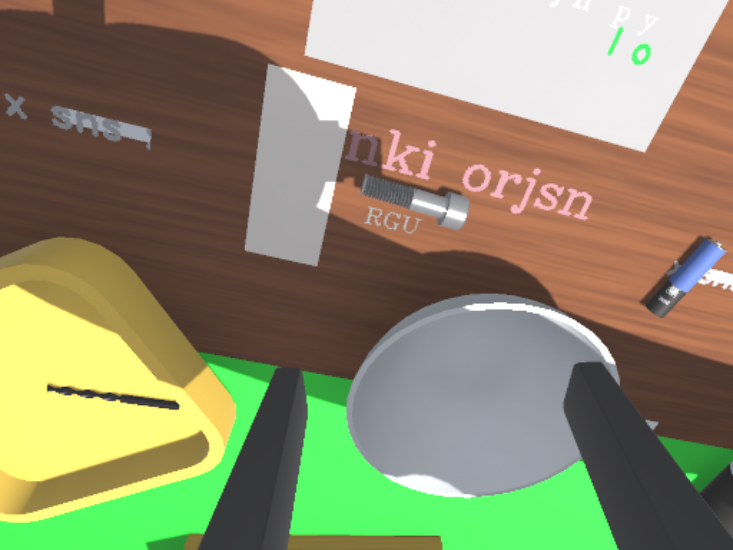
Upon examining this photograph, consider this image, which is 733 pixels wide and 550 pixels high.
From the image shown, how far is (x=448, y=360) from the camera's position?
0.259 meters

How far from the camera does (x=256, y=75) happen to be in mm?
189

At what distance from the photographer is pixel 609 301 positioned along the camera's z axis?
24.1 centimetres

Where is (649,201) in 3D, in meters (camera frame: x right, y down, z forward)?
(0.133, -0.035, 0.211)

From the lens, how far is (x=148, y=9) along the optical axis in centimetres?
17.8

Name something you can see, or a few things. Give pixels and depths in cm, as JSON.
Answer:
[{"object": "bowl", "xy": [471, 396], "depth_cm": 27.3}, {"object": "battery", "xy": [686, 277], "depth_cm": 22.2}, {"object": "tray", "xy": [63, 343], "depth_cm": 25.9}, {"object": "bolt", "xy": [420, 201], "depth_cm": 20.2}]

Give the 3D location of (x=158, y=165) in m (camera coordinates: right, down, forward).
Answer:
(-0.091, -0.048, 0.209)

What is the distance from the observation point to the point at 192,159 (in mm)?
208

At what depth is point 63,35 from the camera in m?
0.184

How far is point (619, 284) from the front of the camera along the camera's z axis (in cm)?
23.5

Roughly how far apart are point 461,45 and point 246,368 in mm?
202

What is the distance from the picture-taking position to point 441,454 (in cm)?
26.9

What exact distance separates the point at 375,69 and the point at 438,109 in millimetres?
31
